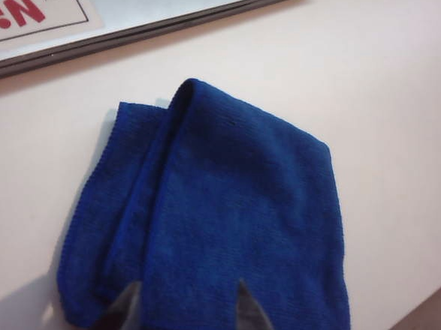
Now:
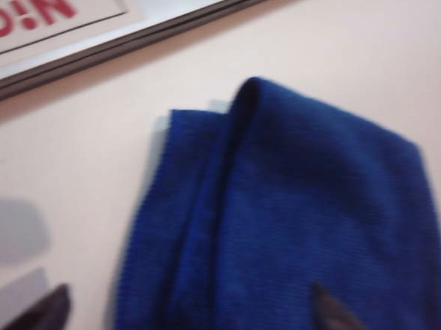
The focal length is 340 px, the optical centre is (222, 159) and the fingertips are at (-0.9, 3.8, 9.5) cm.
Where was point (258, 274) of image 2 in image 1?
[185, 240]
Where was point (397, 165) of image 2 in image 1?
[307, 158]
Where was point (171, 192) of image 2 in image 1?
[116, 171]
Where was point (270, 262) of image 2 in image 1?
[196, 232]
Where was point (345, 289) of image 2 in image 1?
[257, 256]
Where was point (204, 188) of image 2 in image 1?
[144, 169]
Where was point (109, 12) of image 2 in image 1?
[72, 19]
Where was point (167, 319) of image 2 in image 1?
[104, 273]
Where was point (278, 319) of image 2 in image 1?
[199, 275]
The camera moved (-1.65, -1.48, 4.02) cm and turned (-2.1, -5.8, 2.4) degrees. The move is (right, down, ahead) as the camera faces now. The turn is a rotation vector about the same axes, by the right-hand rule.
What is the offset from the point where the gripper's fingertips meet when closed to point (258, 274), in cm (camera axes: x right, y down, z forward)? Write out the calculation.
Same point in image 1: (185, 240)
Lens distortion: small
Without the rotation = (185, 240) rotated by (2.1, 5.8, -2.4) degrees = (223, 227)
Shift in y = 227 - 274 = -47 px
Pixels from centre = 227 - 159 = 68 px
Depth = (focal length · move down - pixels from centre · move ahead) / shift = (340 · (-1.48) - 68 · 4.02) / (-47) = (-503.2 - 273.36) / (-47) = -776.56 / (-47) = 16.5 cm
Right of the camera = (x - centre x) · depth / focal length = (258 - 222) · 16.5 / 340 = 1.7 cm
Down from the camera = (y - centre y) · depth / focal length = (274 - 159) · 16.5 / 340 = 5.6 cm
Offset = (right, down, depth) - fingertips = (1.7, 5.6, 16.5) - (-0.9, 3.8, 9.5) = (2.6, 1.8, 7.0) cm
Would the fingertips close on that exact spot? no
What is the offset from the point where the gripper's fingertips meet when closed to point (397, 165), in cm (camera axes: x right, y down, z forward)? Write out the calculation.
Same point in image 1: (307, 158)
Lens distortion: small
Without the rotation = (307, 158) rotated by (2.1, 5.8, -2.4) degrees = (344, 141)
Shift in x = 344 - 397 = -53 px
Pixels from centre = 344 - 222 = 122 px
Depth = (focal length · move right - pixels from centre · move ahead) / shift = (340 · (-1.65) - 122 · 4.02) / (-53) = (-561 - 490.44) / (-53) = -1051.44 / (-53) = 19.8 cm
Right of the camera = (x - centre x) · depth / focal length = (397 - 222) · 19.8 / 340 = 10.2 cm
Down from the camera = (y - centre y) · depth / focal length = (165 - 159) · 19.8 / 340 = 0.3 cm
Offset = (right, down, depth) - fingertips = (10.2, 0.3, 19.8) - (-0.9, 3.8, 9.5) = (11.1, -3.5, 10.3) cm
Would the fingertips close on that exact spot? no
